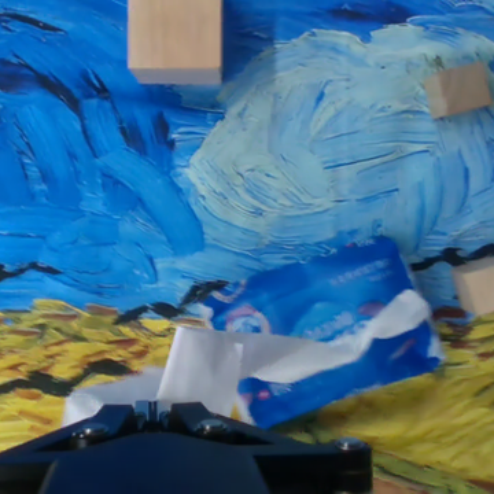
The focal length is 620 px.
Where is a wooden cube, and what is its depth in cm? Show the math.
Position in the image: (176, 26)
Endpoints: (129, 42), (221, 42)
Size in the image = 221 - 129 = 92 px
Actual size ~ 5.8 cm
Depth = focal length * actual size / size in the image = 620 * 5.8 / 92 = 39.1 cm
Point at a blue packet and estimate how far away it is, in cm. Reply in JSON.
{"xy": [313, 299], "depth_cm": 41.0}
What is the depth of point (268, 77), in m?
0.441
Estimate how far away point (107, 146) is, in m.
0.454
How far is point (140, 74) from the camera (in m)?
0.414
